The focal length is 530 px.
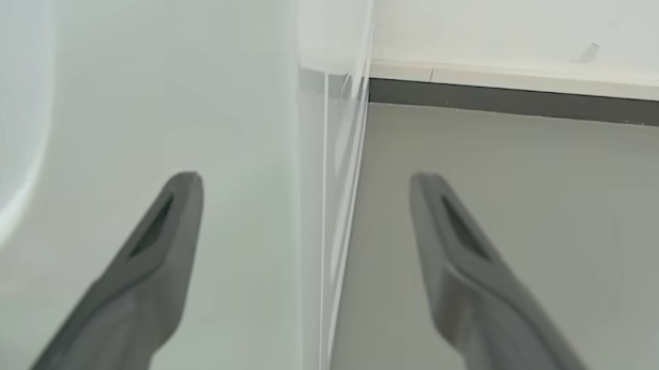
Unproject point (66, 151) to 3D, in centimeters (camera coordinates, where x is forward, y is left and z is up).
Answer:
(17.9, 9.2, 1.2)

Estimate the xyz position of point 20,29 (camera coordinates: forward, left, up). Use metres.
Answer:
(0.167, 0.104, 0.052)

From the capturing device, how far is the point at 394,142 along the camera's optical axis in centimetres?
78.8

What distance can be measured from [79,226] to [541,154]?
695mm

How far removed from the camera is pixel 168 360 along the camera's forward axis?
278 mm

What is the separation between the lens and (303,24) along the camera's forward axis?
147 millimetres

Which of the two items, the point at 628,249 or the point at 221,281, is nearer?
the point at 221,281

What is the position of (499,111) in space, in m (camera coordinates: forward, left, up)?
(0.840, -0.265, 0.117)

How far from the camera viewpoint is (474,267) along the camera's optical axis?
8.8 cm

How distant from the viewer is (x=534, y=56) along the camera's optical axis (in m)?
0.767

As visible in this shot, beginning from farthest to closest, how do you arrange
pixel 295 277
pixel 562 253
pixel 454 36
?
pixel 454 36 > pixel 562 253 > pixel 295 277

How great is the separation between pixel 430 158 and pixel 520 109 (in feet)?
0.605

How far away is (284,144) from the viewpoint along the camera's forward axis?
0.166 m

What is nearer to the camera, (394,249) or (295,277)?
(295,277)

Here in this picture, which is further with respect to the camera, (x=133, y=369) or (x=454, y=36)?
(x=454, y=36)

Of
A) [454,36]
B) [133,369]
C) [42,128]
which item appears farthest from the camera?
[454,36]

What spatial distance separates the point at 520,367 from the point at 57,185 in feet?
0.579

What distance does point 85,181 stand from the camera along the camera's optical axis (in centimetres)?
18.8

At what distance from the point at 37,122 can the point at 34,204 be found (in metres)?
0.041

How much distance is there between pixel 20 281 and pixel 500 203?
584mm

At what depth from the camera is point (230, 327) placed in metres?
0.245

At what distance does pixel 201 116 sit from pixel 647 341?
0.563 meters

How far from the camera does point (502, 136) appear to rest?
2.623 ft
